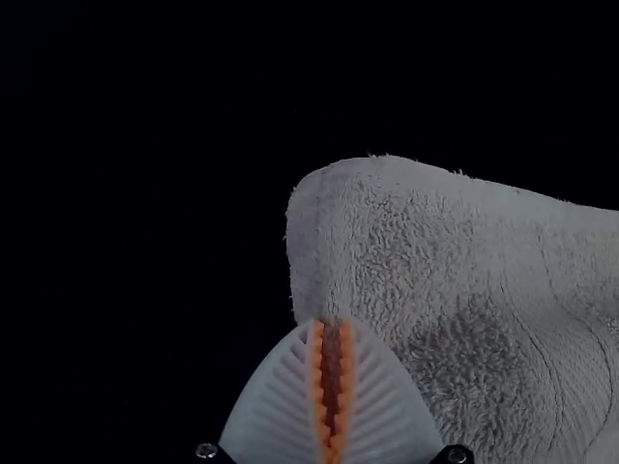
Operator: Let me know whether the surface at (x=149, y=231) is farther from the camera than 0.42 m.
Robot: No
